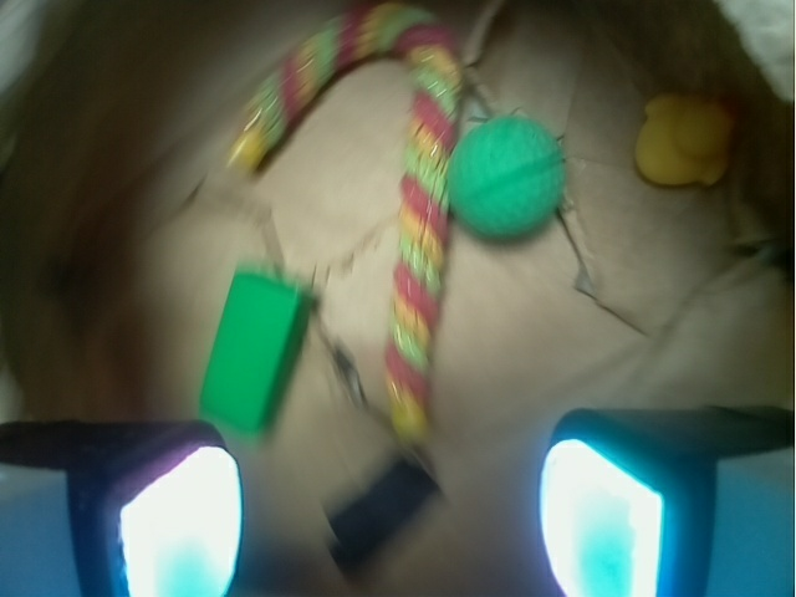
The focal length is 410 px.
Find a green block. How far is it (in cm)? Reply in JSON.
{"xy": [254, 352], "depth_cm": 16.5}
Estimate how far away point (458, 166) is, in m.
0.14
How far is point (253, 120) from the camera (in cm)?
16.4
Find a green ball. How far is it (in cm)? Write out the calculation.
Position in the image: (505, 178)
Edges: (506, 116), (506, 236)
Apparent size = 236 - 116 = 120 px
Actual size ≈ 3.9 cm
Distance from the camera = focal length × actual size / apparent size = 410 × 3.9 / 120 = 13.3 cm
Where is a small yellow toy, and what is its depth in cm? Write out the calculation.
Position in the image: (682, 137)
Edges: (637, 137), (730, 145)
Apparent size = √((730 - 637)² + (145 - 137)²) = 93 px
Actual size ≈ 3.0 cm
Distance from the camera = focal length × actual size / apparent size = 410 × 3.0 / 93 = 13.2 cm
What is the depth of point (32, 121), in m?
0.14
